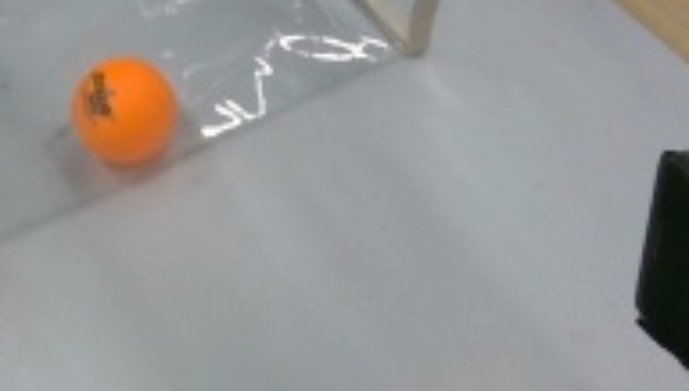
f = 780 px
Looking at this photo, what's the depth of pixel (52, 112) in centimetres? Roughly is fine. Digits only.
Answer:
31
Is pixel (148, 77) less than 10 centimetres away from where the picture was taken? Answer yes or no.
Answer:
no
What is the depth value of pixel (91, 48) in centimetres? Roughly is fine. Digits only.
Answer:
33
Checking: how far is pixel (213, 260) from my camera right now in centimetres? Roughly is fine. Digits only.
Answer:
29
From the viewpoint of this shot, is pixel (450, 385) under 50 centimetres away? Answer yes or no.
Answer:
yes
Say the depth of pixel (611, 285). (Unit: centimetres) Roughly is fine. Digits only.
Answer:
31
